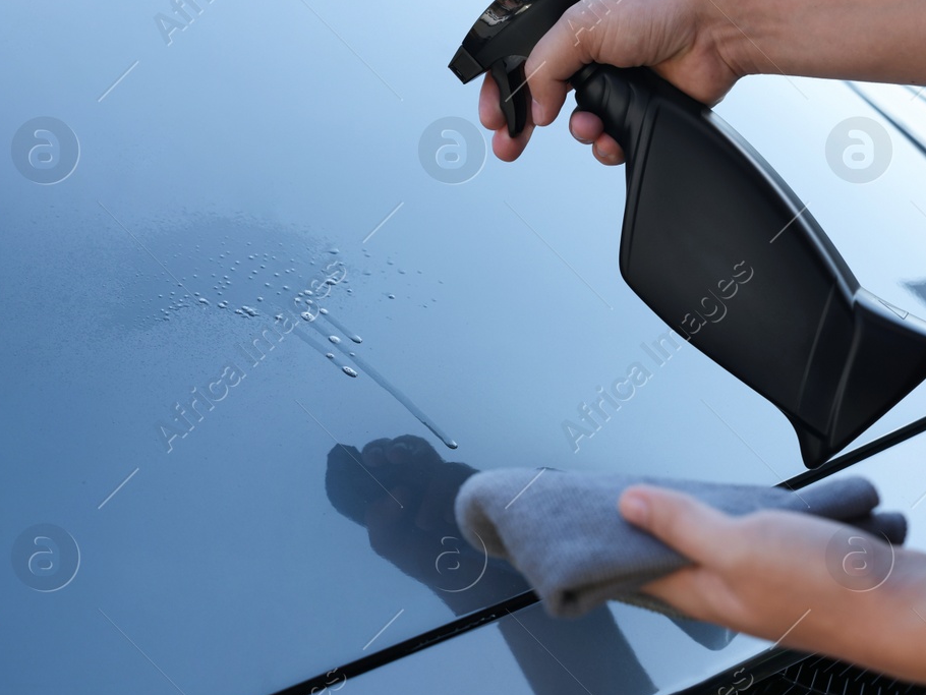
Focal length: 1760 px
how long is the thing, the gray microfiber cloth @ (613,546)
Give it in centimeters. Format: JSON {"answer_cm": 15.9}
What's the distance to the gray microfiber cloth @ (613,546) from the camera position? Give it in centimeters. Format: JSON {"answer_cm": 62.1}
